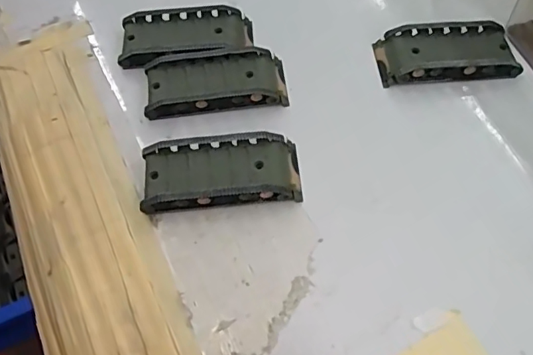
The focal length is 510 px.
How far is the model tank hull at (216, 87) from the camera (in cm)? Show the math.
Edge pixels: (147, 88), (284, 75)
Physical span: about 9.7 cm
Apparent span = sqrt((284 - 147)^2 + (88 - 75)^2) = 138 px
Depth = focal length * physical span / apparent span = 510 * 9.7 / 138 = 35.8 cm
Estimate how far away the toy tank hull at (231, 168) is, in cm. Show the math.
Edge pixels: (144, 178), (298, 165)
Physical span: about 9.8 cm
Apparent span = sqrt((298 - 144)^2 + (178 - 165)^2) = 155 px
Depth = focal length * physical span / apparent span = 510 * 9.8 / 155 = 32.2 cm
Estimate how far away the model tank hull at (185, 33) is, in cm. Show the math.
Edge pixels: (118, 56), (252, 29)
Physical span: about 10.3 cm
Apparent span = sqrt((252 - 118)^2 + (56 - 29)^2) = 137 px
Depth = focal length * physical span / apparent span = 510 * 10.3 / 137 = 38.3 cm
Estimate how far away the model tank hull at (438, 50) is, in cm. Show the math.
Edge pixels: (374, 57), (509, 46)
Physical span: about 9.9 cm
Apparent span = sqrt((509 - 374)^2 + (57 - 46)^2) = 135 px
Depth = focal length * physical span / apparent span = 510 * 9.9 / 135 = 37.4 cm
